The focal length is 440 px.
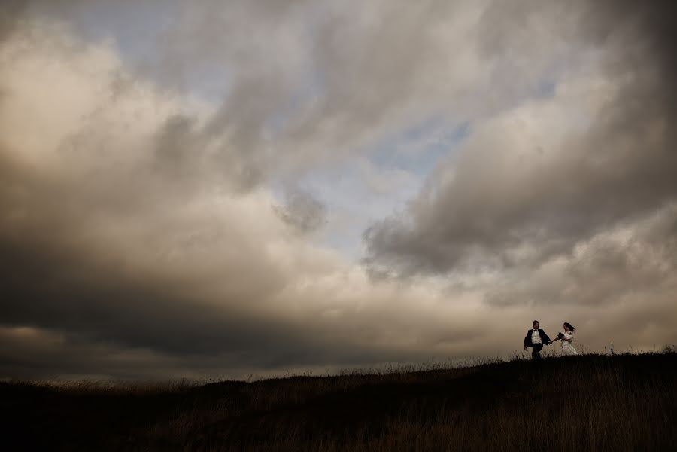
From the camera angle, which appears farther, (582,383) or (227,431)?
(582,383)

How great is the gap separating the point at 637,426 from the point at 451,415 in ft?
15.7

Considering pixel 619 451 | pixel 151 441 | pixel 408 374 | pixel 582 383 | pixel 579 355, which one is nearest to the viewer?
pixel 619 451

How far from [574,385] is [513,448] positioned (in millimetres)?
8027

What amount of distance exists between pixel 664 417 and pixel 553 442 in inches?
105

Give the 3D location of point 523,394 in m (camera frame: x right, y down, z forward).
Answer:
(6.16, 5.58, 14.59)

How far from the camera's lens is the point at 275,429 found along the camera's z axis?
1195 centimetres

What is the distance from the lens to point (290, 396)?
18.3 m

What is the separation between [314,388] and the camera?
795 inches

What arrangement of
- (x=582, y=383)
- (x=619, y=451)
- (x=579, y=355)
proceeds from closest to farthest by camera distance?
(x=619, y=451) < (x=582, y=383) < (x=579, y=355)

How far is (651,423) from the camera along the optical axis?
869 centimetres

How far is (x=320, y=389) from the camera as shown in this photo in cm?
1991

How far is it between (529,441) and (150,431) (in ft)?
34.7

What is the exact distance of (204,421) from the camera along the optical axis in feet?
47.6

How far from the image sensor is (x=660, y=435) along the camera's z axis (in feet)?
26.5

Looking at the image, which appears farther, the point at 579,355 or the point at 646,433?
the point at 579,355

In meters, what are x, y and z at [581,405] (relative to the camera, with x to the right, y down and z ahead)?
(6.18, 4.56, 11.16)

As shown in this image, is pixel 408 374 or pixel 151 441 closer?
pixel 151 441

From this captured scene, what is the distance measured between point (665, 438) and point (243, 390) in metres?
16.5

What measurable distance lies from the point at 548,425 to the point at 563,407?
6.34 ft

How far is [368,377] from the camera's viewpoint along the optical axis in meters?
22.4

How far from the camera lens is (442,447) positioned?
847 cm

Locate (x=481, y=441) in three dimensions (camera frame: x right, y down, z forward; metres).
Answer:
(2.83, 4.25, 8.67)
